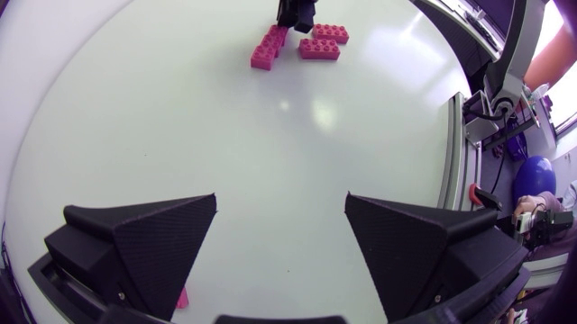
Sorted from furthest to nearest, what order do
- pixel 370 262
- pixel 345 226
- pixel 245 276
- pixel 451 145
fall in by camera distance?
pixel 451 145, pixel 345 226, pixel 245 276, pixel 370 262

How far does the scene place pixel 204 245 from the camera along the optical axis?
20.8 centimetres

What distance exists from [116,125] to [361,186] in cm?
37.1

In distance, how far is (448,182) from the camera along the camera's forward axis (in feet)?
0.80

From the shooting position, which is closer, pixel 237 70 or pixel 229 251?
pixel 229 251

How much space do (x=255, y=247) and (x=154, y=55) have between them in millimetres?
356

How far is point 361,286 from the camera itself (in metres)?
0.20

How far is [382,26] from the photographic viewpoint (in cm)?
38.7

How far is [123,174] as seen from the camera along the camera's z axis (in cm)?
22.3

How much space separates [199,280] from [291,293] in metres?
0.11

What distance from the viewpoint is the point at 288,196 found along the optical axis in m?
0.24

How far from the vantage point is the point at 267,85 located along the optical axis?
28.8cm

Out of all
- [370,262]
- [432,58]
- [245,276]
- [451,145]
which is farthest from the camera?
[432,58]

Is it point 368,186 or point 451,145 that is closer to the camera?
point 368,186

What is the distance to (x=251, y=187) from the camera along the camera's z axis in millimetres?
237

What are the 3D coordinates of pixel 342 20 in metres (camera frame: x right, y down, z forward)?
(0.138, -0.276, 0.371)

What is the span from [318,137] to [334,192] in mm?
74

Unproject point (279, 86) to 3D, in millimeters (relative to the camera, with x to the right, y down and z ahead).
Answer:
(0, -86, 289)

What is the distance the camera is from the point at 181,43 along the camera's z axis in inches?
12.18

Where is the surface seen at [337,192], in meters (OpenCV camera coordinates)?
(0.073, 0.057, 0.243)

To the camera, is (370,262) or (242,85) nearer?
(370,262)

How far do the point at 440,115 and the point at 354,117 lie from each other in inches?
8.33

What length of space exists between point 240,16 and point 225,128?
0.25 m
